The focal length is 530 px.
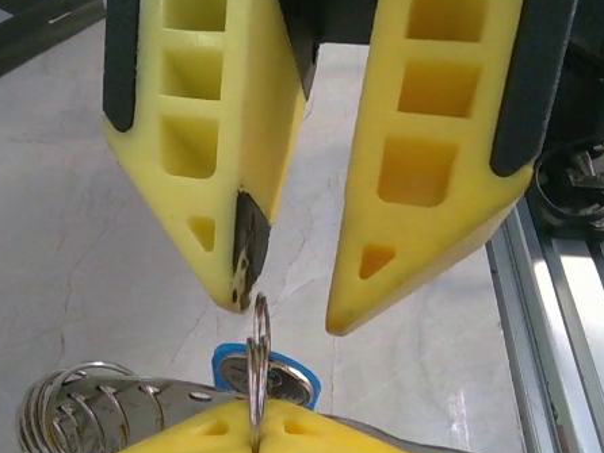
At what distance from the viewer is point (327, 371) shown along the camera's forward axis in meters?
0.275

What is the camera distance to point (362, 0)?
0.125 m

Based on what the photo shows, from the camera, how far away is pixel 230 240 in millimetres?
87

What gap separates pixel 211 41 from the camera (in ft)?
0.280

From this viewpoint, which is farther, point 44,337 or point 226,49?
point 44,337

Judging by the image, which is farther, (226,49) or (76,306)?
(76,306)

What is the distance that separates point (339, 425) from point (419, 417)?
20.1 centimetres

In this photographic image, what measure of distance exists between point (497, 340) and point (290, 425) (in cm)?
24.3

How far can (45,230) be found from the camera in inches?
12.42

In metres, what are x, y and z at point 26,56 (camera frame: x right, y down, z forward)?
(-0.230, -0.143, 0.424)

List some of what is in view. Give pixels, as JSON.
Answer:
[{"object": "keyring", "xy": [257, 344]}]

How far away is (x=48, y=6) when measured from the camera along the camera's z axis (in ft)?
1.378

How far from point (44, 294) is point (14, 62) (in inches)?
9.27

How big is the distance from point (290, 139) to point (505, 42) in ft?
0.178

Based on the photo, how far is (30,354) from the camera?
263mm

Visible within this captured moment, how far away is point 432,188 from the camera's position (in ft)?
0.281

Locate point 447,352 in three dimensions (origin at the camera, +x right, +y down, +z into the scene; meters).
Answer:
(0.077, 0.067, 0.289)
